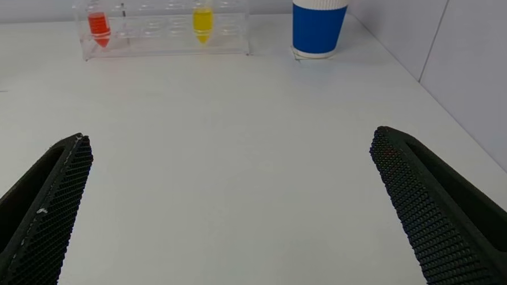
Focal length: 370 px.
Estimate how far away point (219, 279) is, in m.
0.243
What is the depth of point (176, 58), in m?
0.519
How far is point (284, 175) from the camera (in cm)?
32.2
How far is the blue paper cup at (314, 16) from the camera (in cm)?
45.7
